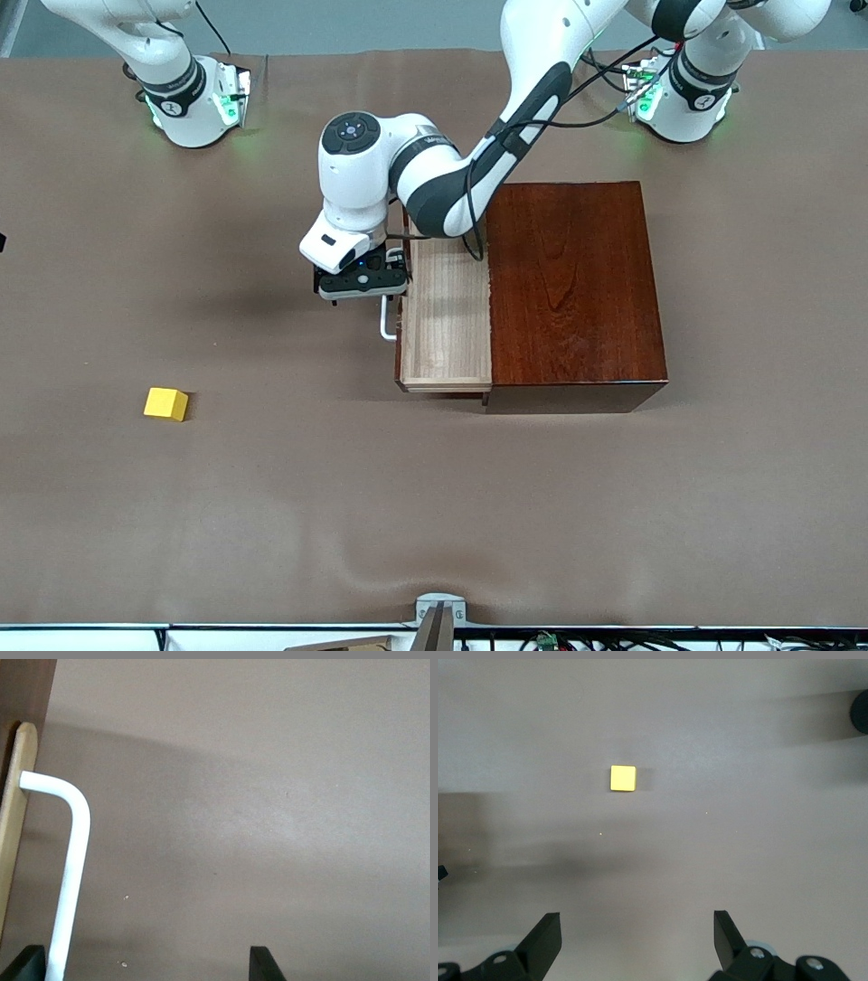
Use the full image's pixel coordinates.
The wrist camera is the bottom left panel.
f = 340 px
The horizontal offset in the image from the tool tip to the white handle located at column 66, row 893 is 2.9 cm left.
